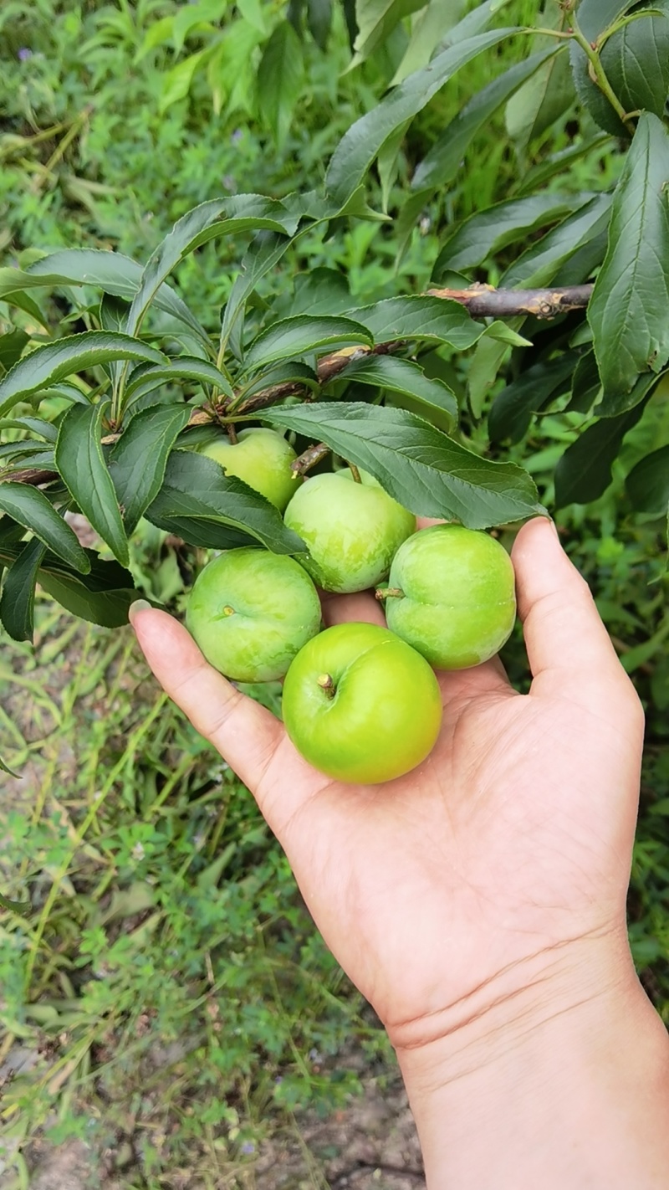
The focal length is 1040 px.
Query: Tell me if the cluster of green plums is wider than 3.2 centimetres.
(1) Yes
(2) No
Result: 1
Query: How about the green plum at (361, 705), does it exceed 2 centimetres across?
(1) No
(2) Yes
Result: 2
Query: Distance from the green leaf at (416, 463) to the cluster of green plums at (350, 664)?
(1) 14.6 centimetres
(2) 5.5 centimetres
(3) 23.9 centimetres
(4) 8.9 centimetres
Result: 2
